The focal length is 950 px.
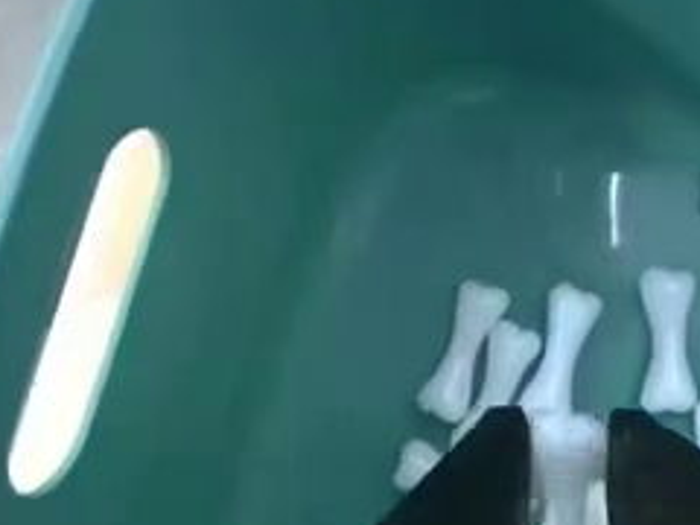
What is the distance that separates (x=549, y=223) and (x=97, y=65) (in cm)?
8.5

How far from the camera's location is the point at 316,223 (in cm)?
16.8

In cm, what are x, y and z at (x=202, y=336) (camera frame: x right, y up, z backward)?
(-2.2, -1.1, -14.9)

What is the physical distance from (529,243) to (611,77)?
0.032 meters

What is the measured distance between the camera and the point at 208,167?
13.6cm

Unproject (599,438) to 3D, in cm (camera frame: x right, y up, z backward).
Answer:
(4.3, -3.1, -15.9)

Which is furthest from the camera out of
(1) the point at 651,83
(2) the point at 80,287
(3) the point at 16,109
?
(3) the point at 16,109

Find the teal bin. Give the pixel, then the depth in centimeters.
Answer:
(272,100), 14.3 centimeters

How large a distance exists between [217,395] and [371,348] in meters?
0.029

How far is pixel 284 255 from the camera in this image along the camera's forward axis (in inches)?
6.46

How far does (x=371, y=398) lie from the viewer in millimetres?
169

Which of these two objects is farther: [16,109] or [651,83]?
[16,109]

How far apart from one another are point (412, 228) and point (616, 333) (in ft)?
0.134

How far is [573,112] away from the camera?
167mm

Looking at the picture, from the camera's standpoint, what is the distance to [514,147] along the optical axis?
16.9 cm

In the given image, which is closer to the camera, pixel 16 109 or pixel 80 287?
pixel 80 287

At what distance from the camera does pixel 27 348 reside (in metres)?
0.116

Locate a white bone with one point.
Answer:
(561, 468)

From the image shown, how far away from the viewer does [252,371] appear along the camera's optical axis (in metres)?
0.165
